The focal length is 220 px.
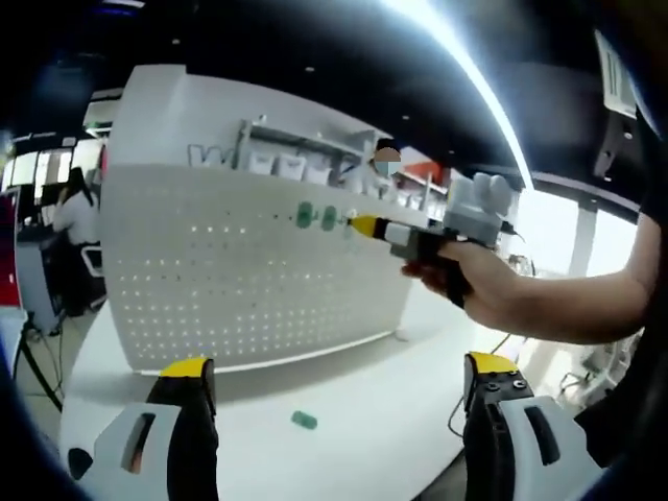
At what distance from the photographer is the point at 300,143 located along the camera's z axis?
8.026 ft

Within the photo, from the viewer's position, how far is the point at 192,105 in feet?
5.856

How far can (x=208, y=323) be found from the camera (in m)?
0.322

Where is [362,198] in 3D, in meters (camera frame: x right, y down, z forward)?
(0.051, -0.113, 0.432)

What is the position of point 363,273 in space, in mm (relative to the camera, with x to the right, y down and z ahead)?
(59, 42, 494)

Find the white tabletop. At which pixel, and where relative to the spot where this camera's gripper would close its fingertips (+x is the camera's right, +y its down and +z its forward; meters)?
(344, 397), offset (0.018, 0.225, 0.244)

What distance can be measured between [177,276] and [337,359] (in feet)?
1.266

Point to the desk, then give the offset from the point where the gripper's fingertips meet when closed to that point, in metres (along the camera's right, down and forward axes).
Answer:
[365, 385], offset (0.063, 0.224, 0.285)

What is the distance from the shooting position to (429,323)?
740 millimetres

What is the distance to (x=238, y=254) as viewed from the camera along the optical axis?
0.325 metres

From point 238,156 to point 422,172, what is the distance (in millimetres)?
3438

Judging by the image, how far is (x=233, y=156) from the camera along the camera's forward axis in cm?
231.3

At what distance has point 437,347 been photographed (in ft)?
1.917

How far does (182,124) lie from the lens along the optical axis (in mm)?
1804

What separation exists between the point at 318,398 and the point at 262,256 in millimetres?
282

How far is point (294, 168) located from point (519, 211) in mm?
5164

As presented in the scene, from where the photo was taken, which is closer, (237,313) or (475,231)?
(475,231)

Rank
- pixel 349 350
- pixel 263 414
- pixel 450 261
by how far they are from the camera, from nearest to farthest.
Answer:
pixel 450 261 < pixel 263 414 < pixel 349 350

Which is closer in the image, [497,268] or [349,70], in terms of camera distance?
[497,268]
